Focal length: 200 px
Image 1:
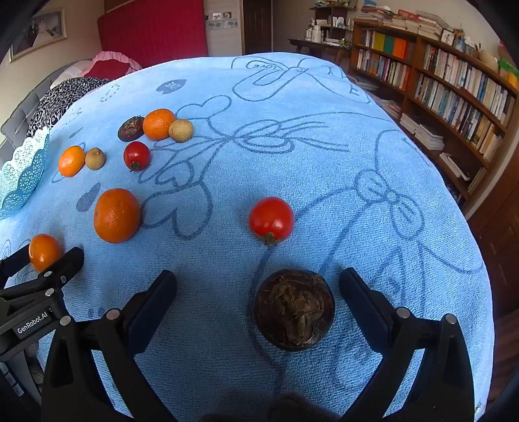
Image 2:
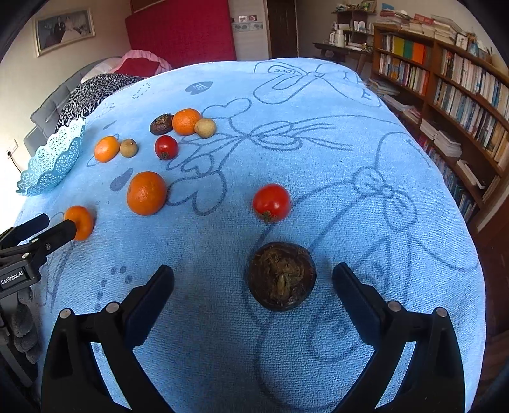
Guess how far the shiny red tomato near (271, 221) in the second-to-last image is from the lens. 10.8 centimeters
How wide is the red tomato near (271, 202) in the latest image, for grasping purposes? 2.7 centimeters
